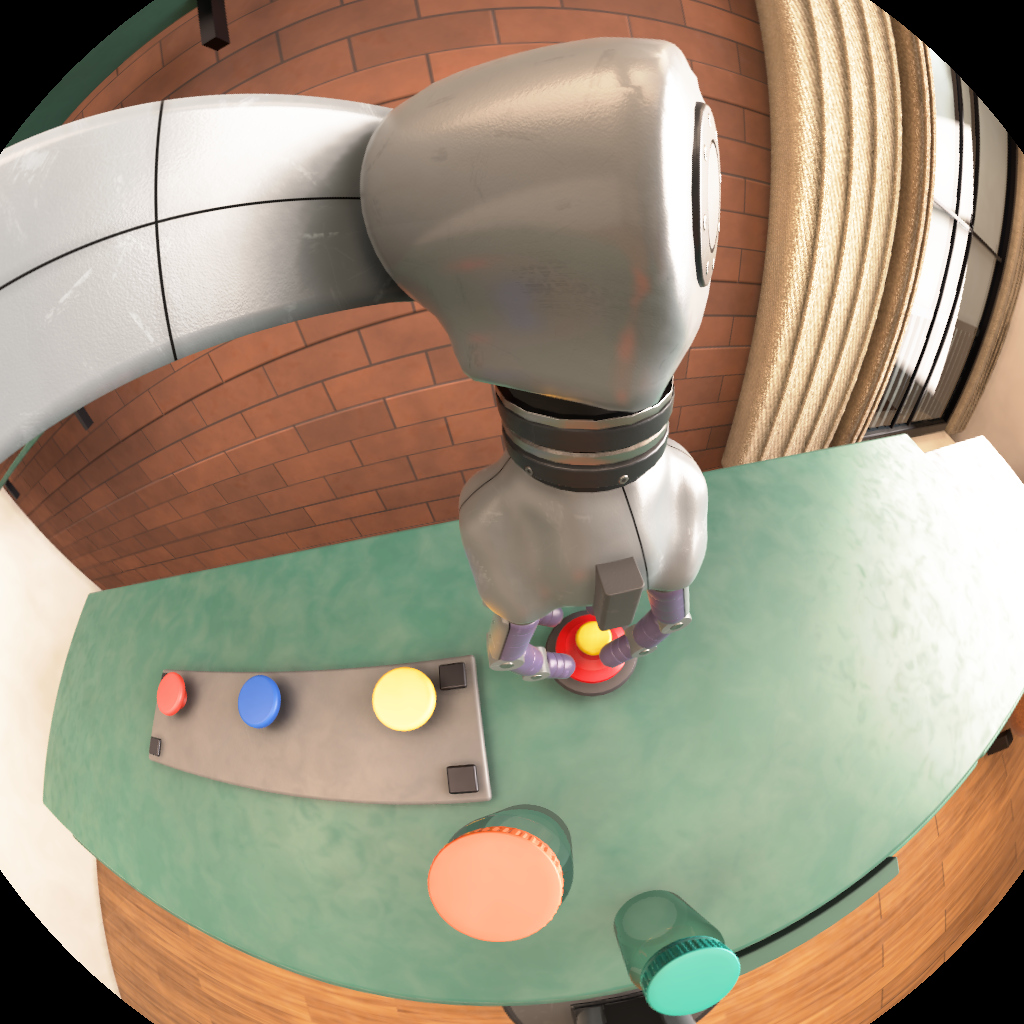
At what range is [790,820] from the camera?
0.169 metres

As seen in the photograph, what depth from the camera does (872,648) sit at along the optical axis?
0.784ft

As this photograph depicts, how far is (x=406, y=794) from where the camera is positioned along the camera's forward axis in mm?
233

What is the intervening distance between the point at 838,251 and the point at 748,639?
1.086m

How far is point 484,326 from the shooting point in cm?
8.4

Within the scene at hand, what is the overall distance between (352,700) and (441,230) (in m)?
0.350

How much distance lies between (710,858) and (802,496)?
41.3cm

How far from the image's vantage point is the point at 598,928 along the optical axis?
14.7 centimetres

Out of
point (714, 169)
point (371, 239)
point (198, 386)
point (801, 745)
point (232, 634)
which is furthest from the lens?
point (198, 386)

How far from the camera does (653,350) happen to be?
69 mm

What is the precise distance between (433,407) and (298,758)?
0.857 meters

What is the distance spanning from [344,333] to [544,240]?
2.906ft

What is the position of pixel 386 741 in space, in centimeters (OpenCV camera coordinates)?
(-10.6, 19.3, 26.5)

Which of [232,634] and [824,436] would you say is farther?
[824,436]

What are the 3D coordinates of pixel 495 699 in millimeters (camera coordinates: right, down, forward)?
(-14, 158, 290)

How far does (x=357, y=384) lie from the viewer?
86.0cm

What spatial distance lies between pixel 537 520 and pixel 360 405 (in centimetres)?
91.8

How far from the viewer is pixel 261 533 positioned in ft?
3.897

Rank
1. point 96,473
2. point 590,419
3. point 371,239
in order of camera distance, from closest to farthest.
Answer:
point 371,239 → point 590,419 → point 96,473

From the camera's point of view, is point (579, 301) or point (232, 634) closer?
point (579, 301)

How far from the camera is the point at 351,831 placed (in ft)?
0.706

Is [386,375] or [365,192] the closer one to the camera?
[365,192]

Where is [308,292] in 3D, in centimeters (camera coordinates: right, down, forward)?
(-5.0, -5.4, 7.2)
